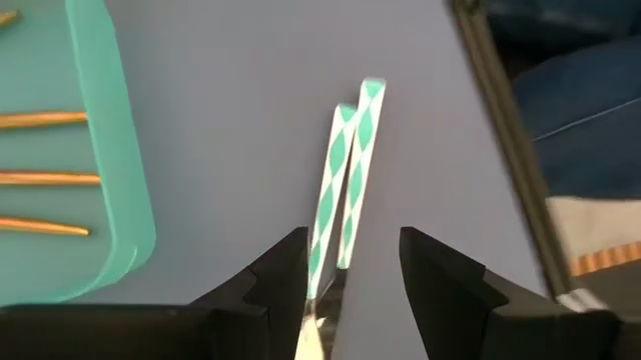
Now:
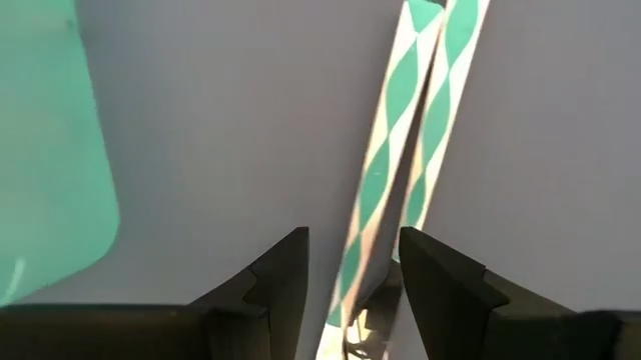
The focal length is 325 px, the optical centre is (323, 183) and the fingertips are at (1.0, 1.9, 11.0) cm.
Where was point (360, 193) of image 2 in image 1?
[317, 215]
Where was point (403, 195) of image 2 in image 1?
[340, 224]
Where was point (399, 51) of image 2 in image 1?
[335, 132]
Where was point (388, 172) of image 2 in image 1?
[332, 206]
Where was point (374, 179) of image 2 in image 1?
[324, 209]
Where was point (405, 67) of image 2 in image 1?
[338, 142]
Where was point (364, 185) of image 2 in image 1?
[319, 211]
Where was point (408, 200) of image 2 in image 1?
[343, 228]
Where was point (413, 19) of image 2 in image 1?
[342, 114]
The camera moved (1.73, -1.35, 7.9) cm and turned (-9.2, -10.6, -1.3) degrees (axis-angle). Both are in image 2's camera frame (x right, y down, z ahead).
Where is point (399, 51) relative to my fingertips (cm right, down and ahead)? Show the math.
Match in image 1: (335, 132)
Lens distortion: small, but the shift is too small to rely on once the turn is undone
Depth ≈ 10.1 cm
Right of the camera = (x - centre x) · depth / focal length = (399 - 323) · 10.1 / 325 = 2.4 cm
Down from the camera = (y - centre y) · depth / focal length = (51 - 183) · 10.1 / 325 = -4.1 cm
Offset = (right, down, depth) - fingertips = (2.4, -4.1, 10.1) - (1.0, 1.9, 11.0) = (1.4, -6.0, -0.9) cm
Between the fingers? no
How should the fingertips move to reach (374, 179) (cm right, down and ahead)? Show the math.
Match in image 1: (324, 209)
Lens distortion: small
Corrected for the turn = (324, 209) rotated by (9.2, 10.6, 1.3) degrees = (385, 157)
Disparity in y = 157 - 179 = -22 px
Pixels from centre = 157 - 183 = -26 px
Depth = (focal length · move down - pixels from centre · move ahead) / disparity = (325 · (-1.35) - (-26) · 7.9) / (-22) = (-438.75 - (-205.4)) / (-22) = -233.35 / (-22) = 10.6 cm
Right of the camera = (x - centre x) · depth / focal length = (374 - 323) · 10.6 / 325 = 1.7 cm
Down from the camera = (y - centre y) · depth / focal length = (179 - 183) · 10.6 / 325 = -0.1 cm
Offset = (right, down, depth) - fingertips = (1.7, -0.1, 10.6) - (1.0, 1.9, 11.0) = (0.7, -2.0, -0.4) cm
Between the fingers? no
